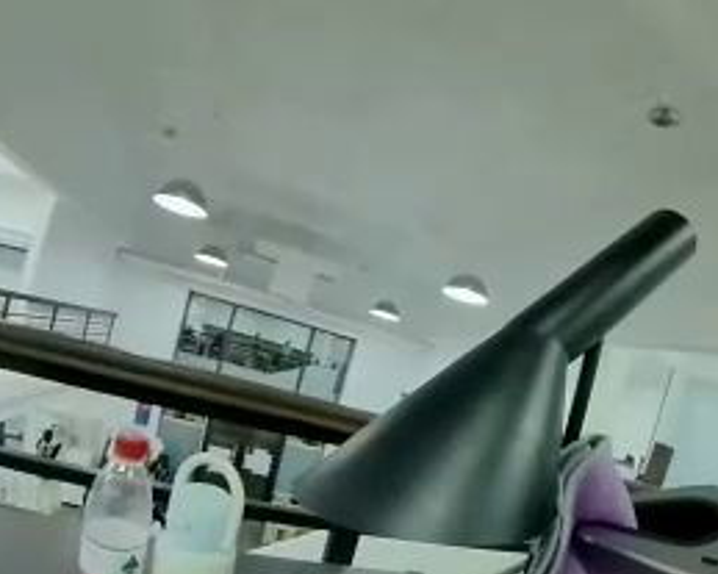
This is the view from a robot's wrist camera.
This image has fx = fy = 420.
The scene depth at the spot at pixel (500, 76) is 3.04 m.
The vector from the shade at (469, 447) to the spot at pixel (500, 76) has a length of 3.44 m.
Of the pair the spot at pixel (112, 392) and the shade at (469, 447), the one farther out is the spot at pixel (112, 392).
Relative to the camera, the spot at pixel (580, 101) sits at a depth of 2.93 m.
